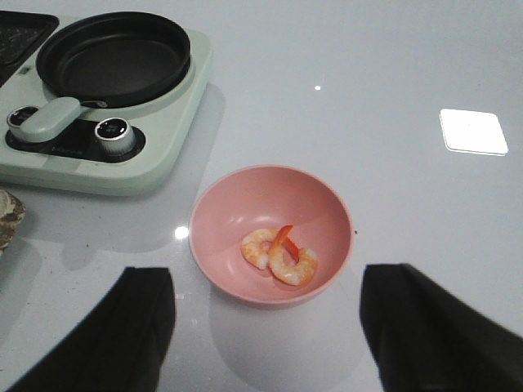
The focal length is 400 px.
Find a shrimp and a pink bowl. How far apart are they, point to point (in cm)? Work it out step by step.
Shrimp: pixel (253, 251), depth ≈ 36.0 cm
Pink bowl: pixel (255, 198), depth ≈ 37.5 cm
Offset across the image ≈ 4.8 cm
Depth offset = 37.5 - 36.0 = 1.5 cm
Total distance = √(offset across the image² + depth offset²) = √(4.8² + 1.5²) = 5.0 cm
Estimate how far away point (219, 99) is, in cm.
51.8
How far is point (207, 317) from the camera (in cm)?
33.6
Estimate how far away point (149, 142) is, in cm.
38.5
